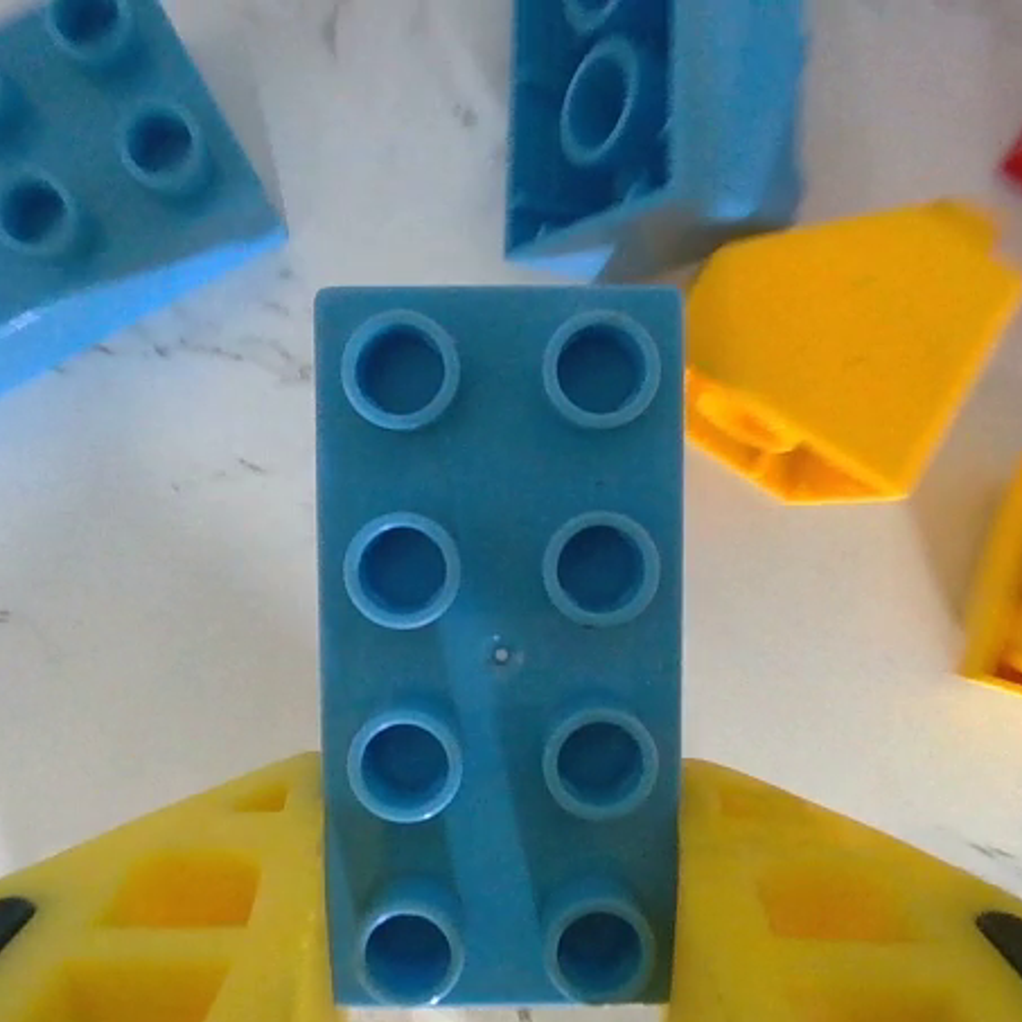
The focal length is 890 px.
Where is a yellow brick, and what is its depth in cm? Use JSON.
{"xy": [840, 337], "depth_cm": 9.4}
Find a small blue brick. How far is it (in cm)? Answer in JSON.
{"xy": [655, 107], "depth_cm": 9.5}
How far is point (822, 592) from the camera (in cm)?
12.7
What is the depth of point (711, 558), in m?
0.126
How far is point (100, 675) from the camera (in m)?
0.122
